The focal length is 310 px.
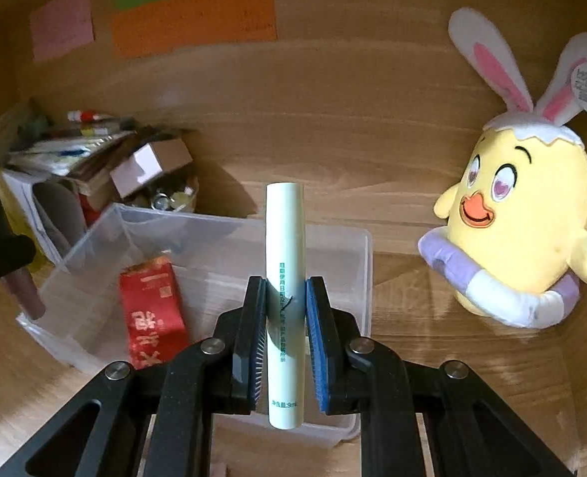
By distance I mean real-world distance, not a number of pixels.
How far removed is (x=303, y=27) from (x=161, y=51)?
0.16 metres

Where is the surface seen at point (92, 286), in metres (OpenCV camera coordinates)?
(-0.194, 0.051, 0.252)

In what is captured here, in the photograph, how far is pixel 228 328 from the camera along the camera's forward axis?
0.09m

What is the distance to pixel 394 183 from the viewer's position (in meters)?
0.34

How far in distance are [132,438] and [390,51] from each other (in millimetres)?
320

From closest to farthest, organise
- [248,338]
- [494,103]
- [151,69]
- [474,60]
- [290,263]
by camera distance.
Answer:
[248,338] → [290,263] → [474,60] → [494,103] → [151,69]

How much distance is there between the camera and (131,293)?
26.2cm

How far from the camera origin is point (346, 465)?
172 millimetres

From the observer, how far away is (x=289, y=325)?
11.3 cm

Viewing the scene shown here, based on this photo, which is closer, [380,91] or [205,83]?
[380,91]

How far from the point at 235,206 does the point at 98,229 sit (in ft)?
0.59

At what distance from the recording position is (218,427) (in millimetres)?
197

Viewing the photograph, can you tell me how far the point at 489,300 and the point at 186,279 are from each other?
0.921ft

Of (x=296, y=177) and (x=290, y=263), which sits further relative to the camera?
(x=296, y=177)

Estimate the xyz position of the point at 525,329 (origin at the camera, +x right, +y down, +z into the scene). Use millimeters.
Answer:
(231, 97, 233)

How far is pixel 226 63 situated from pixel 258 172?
0.13 meters

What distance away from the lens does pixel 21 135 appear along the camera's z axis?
0.32 meters

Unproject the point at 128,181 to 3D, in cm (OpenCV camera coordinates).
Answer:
(-18.5, -6.1, 30.6)

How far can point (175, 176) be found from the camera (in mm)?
345

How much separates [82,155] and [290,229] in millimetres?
269

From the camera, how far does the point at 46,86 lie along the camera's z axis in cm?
31.7

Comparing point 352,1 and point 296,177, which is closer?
point 352,1

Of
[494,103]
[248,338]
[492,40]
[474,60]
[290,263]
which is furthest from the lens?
[494,103]
